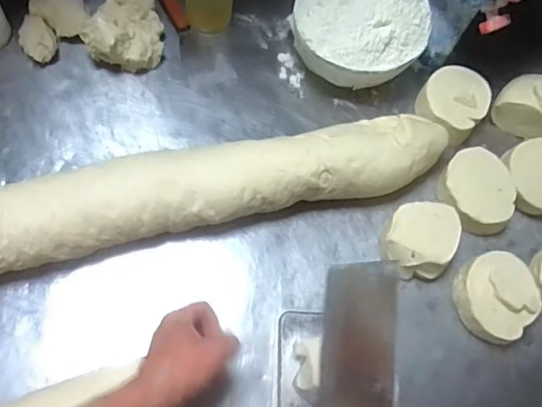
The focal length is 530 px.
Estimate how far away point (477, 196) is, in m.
0.69
